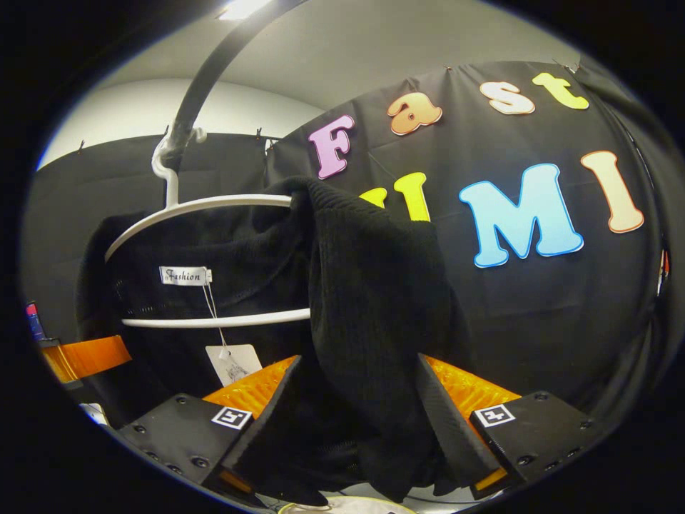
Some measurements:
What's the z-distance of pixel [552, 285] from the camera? Pixel [552, 285] sits about 492 millimetres away.
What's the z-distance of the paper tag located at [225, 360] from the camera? The paper tag located at [225, 360] sits about 159 millimetres away.
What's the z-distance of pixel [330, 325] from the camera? Pixel [330, 325] sits about 127 millimetres away.
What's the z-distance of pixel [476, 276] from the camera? Pixel [476, 276] sits about 682 millimetres away.
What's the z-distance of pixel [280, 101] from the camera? Pixel [280, 101] sits about 2143 millimetres away.
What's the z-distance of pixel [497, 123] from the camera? Pixel [497, 123] sits about 550 millimetres away.
